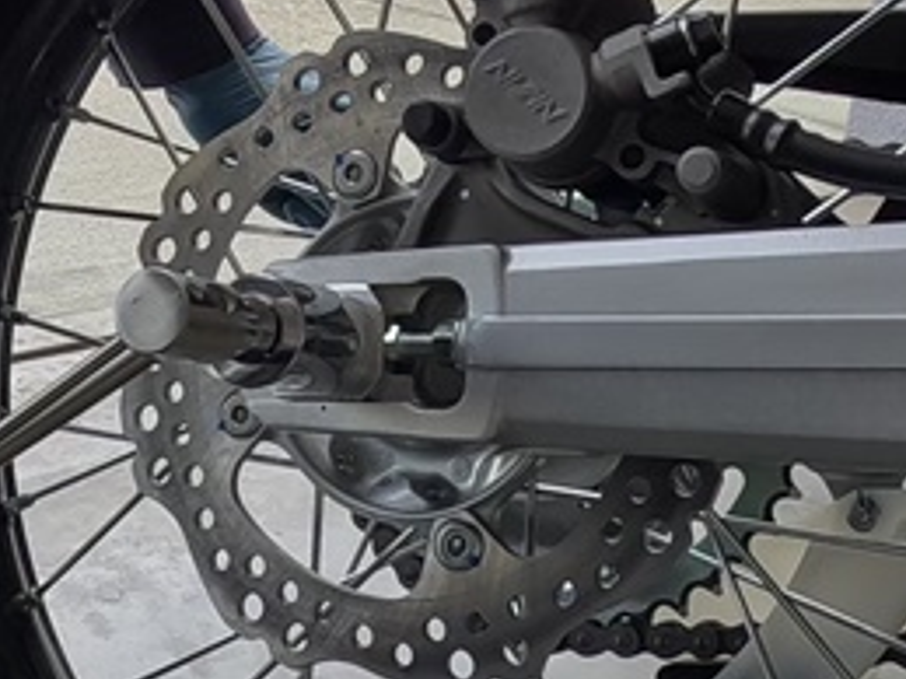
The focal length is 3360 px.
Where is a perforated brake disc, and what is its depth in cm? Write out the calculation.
Pixel: (383, 505)
Edges: (229, 134), (501, 673)
Size in the image = √((501 − 229)² + (673 − 134)²) = 604 px
Physical size ≈ 20.9 cm
Distance from the camera = focal length × physical size ÷ size in the image = 3360 × 20.9 ÷ 604 = 116.3 cm
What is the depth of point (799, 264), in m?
1.039
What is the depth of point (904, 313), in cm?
102.6
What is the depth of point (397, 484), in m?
1.175
